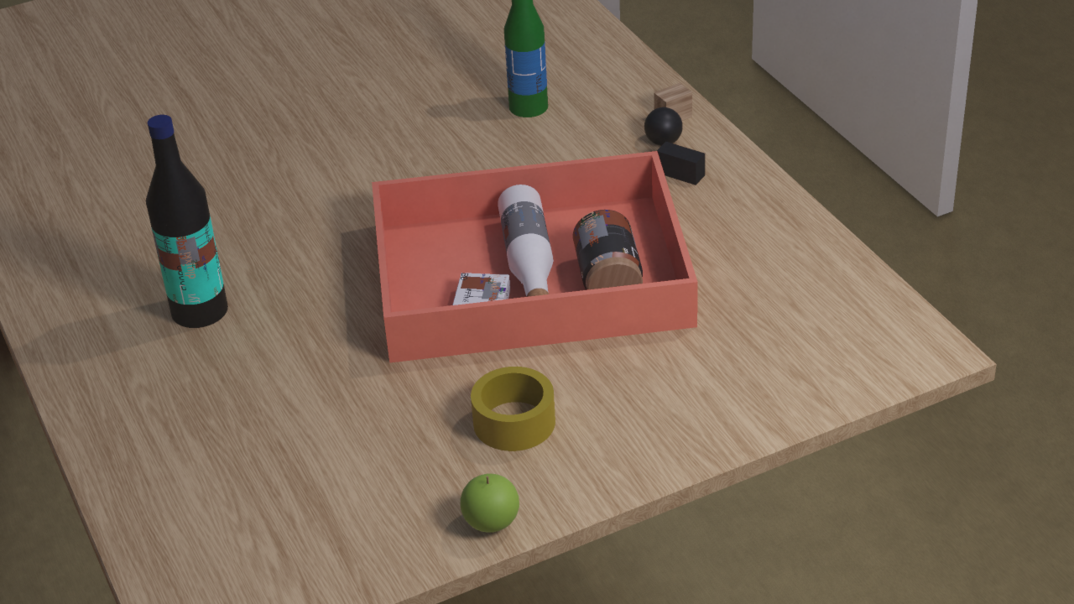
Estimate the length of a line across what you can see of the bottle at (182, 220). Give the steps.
Physical size: about 7.4 cm
Opposite edges: (151, 226), (209, 215)
Apparent size = sqrt((209 - 151)^2 + (226 - 215)^2) = 59 px
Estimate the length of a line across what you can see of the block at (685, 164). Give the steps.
Physical size: about 6.9 cm
Opposite edges: (659, 156), (704, 170)
Apparent size = sqrt((704 - 659)^2 + (170 - 156)^2) = 47 px
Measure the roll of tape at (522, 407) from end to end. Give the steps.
Physical size: about 9.9 cm
Opposite edges: (472, 411), (554, 406)
Apparent size = sqrt((554 - 472)^2 + (411 - 406)^2) = 82 px
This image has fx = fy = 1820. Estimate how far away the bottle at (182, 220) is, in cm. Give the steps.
Distance = focal length * physical size / apparent size = 1820 * 7.4 / 59 = 228.3 cm
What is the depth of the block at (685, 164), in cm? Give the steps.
Distance = focal length * physical size / apparent size = 1820 * 6.9 / 47 = 267.2 cm
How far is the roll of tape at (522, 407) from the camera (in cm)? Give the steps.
Distance = focal length * physical size / apparent size = 1820 * 9.9 / 82 = 219.7 cm
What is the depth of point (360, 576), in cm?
204.4
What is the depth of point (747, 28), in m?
4.615
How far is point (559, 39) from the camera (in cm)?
293.4
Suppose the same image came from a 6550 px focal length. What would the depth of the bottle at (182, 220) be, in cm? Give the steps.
Distance = focal length * physical size / apparent size = 6550 * 7.4 / 59 = 821.5 cm
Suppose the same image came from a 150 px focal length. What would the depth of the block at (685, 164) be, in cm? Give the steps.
Distance = focal length * physical size / apparent size = 150 * 6.9 / 47 = 22.0 cm
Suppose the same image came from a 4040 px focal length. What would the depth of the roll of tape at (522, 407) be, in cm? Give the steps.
Distance = focal length * physical size / apparent size = 4040 * 9.9 / 82 = 487.8 cm
